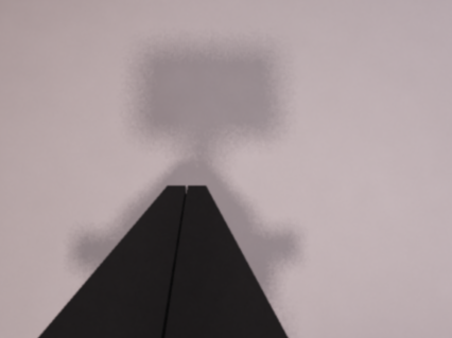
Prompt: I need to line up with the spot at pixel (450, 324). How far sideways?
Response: 13.3 centimetres to the right

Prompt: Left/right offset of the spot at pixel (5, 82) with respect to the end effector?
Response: 12.2 centimetres to the left

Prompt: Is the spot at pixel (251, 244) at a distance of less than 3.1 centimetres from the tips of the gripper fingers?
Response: no

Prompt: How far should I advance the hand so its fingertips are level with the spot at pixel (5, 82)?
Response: 11.0 centimetres

